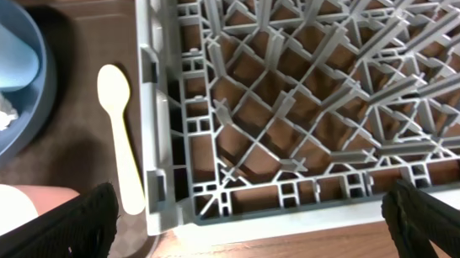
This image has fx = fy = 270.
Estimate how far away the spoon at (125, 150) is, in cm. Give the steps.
Real size ≈ 16.2 cm
Endpoints: (108, 64), (138, 213)
Size in the image = √((138 - 108)² + (213 - 64)²) = 152 px
Depth = focal length × real size / size in the image = 270 × 16.2 / 152 = 28.8 cm
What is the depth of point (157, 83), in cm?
22.4
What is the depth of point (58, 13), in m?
0.32
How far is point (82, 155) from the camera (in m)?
0.29
